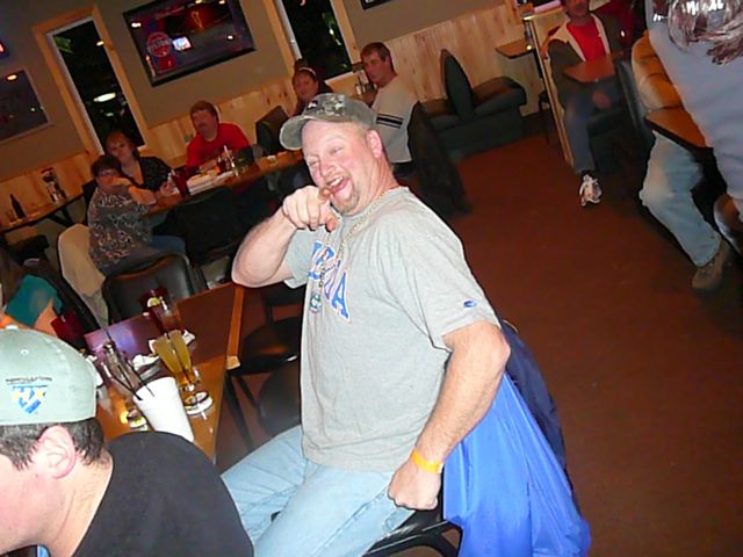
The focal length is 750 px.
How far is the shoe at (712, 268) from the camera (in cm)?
312.5
